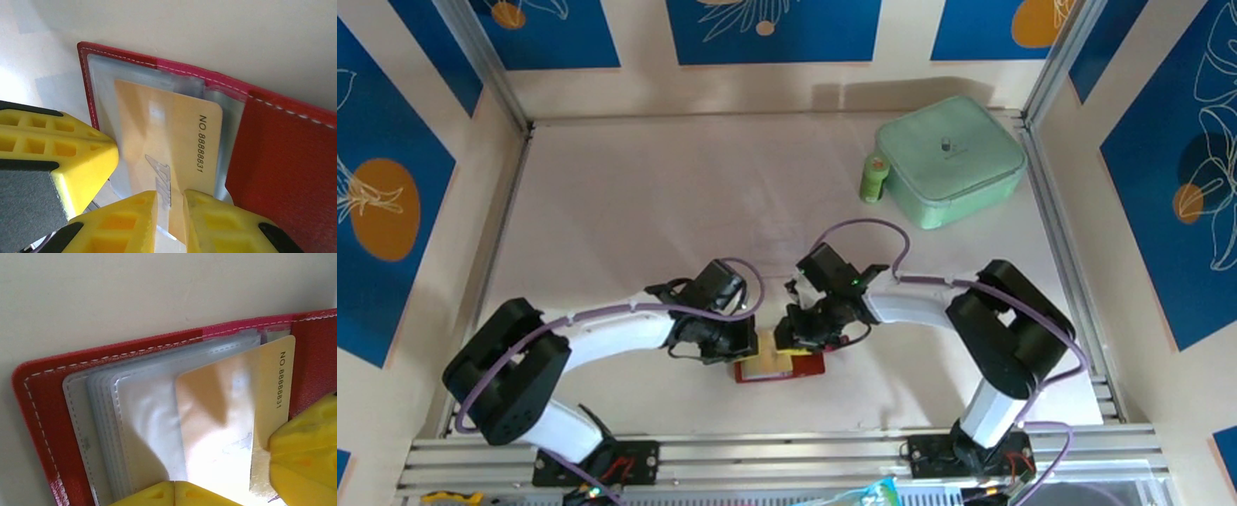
the holder at column 39, row 425 relative offset (hand frame):
37 mm to the left, then 35 mm up, then 10 mm back
alignment offset from the gripper's centerline to the card at column 235, row 419:
23 mm to the right, then 23 mm up
fingertip approach offset of the card at column 235, row 419:
15 mm
